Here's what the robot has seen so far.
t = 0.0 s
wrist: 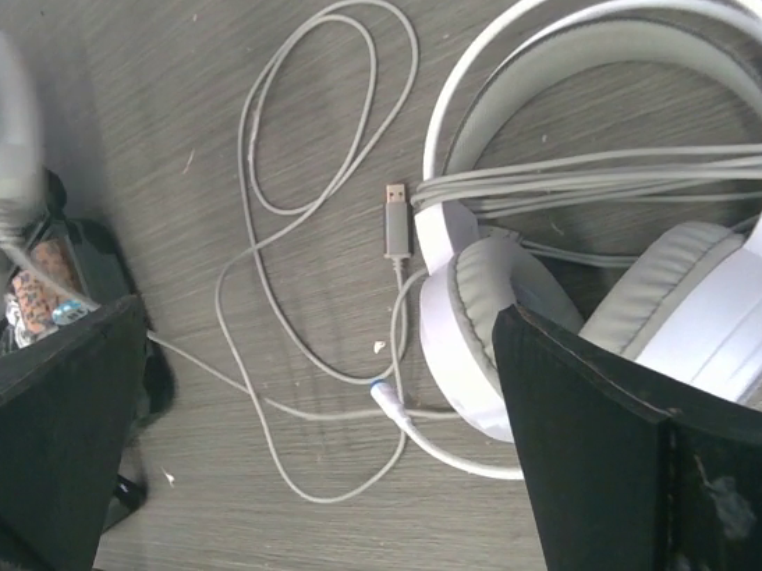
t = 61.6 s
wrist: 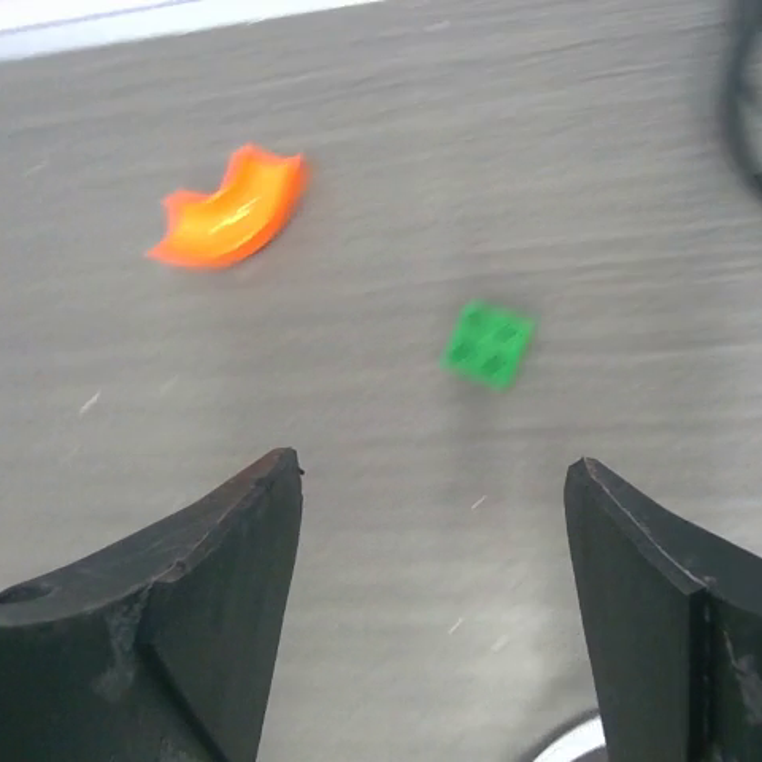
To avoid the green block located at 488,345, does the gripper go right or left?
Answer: left
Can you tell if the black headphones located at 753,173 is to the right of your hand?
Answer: yes
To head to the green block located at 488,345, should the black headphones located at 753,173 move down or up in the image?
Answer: down
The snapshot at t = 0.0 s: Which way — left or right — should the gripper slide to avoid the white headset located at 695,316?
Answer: left
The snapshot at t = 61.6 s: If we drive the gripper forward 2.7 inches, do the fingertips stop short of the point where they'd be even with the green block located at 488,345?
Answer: yes
